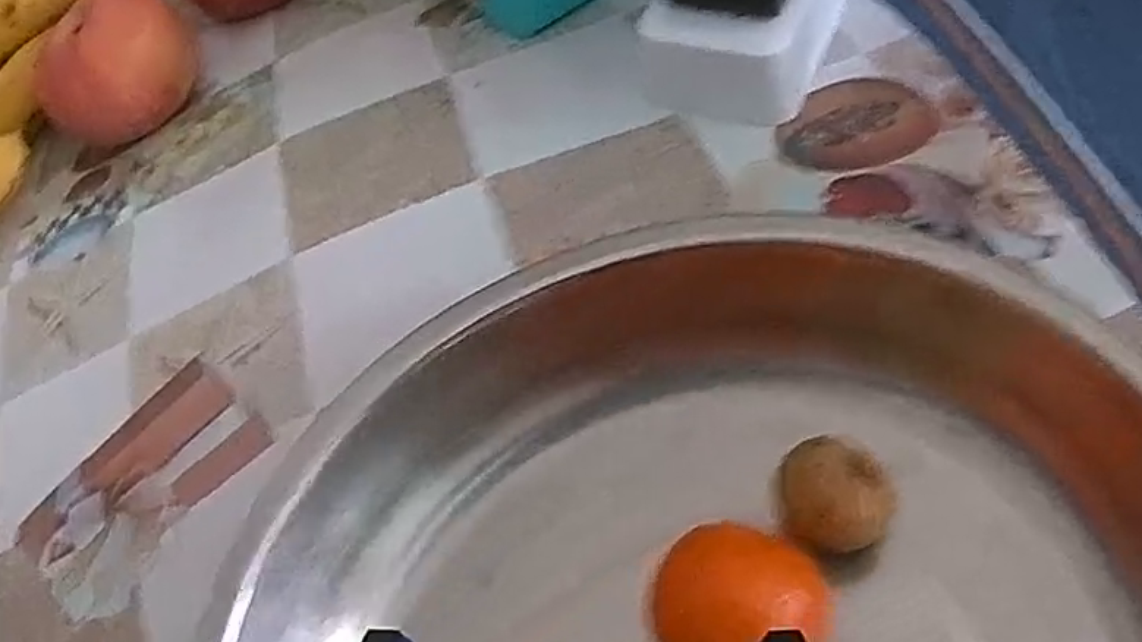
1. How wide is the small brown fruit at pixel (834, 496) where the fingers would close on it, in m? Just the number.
0.026
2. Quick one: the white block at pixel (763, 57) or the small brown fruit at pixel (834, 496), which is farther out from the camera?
white block
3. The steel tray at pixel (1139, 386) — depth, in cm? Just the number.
16.2
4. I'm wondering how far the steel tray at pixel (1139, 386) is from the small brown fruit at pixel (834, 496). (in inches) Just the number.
2.8
